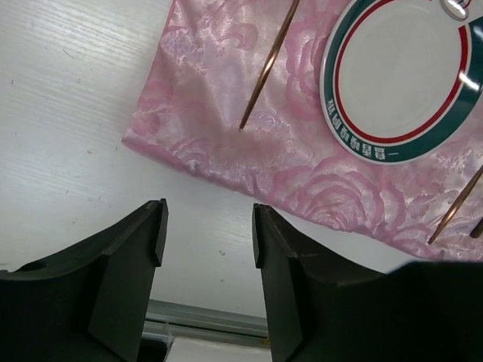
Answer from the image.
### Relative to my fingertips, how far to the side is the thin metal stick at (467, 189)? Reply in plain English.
That's 33.1 centimeters to the right.

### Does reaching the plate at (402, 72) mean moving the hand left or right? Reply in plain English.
Going by the photo, right.

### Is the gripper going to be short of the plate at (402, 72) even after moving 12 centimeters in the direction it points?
yes

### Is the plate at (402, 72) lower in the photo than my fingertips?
No.

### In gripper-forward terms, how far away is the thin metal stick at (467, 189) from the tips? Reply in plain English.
That'd be 17.2 centimeters.

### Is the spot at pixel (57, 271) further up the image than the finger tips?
No.

